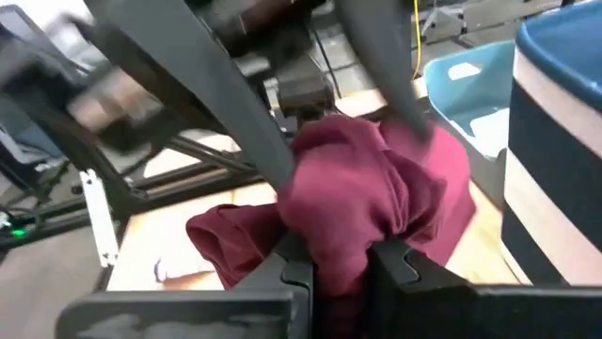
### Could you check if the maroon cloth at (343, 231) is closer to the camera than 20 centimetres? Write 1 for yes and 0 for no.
1

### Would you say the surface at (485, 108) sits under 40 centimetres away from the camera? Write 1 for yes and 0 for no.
0

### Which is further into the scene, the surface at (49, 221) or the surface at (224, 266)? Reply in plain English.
The surface at (49, 221), it's more distant.

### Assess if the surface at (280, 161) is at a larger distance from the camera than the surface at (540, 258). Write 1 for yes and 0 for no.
0

